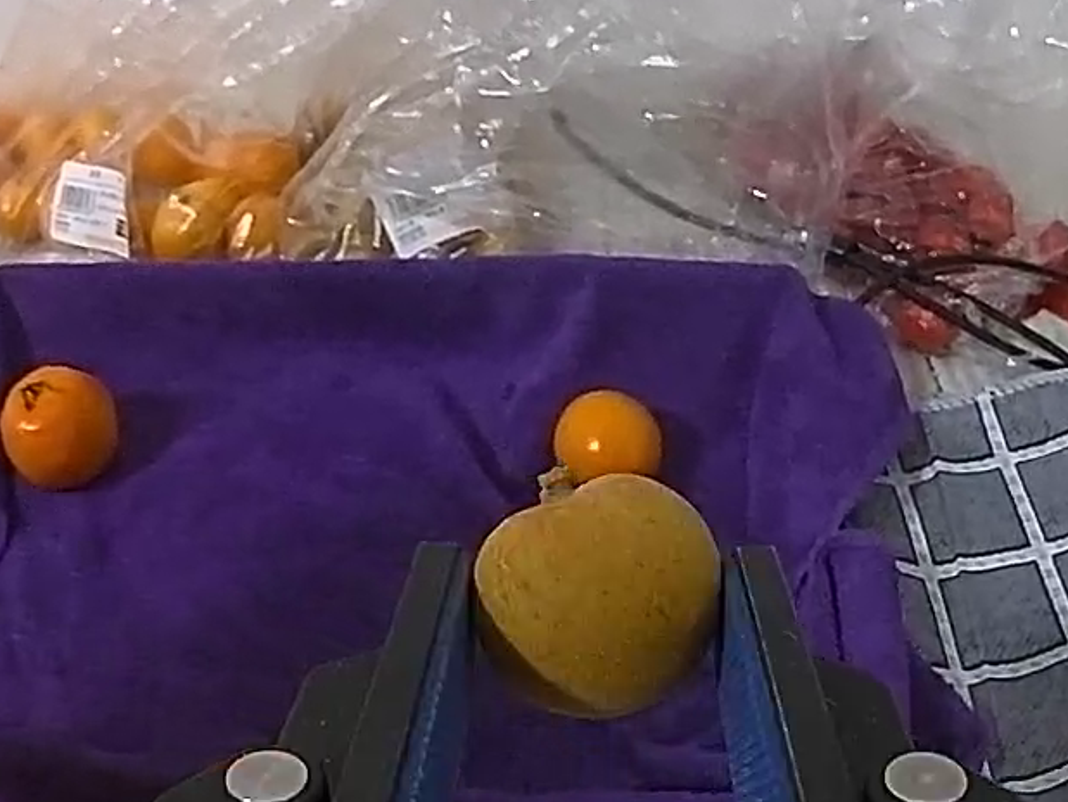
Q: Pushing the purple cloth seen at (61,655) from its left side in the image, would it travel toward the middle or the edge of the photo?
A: the middle
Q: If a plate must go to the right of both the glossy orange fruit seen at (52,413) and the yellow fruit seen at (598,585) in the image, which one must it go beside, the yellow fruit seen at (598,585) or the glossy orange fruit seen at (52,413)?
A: the yellow fruit
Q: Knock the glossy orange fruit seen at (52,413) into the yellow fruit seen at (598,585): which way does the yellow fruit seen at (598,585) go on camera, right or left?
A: right
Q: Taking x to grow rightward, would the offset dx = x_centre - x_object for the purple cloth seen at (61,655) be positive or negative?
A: positive
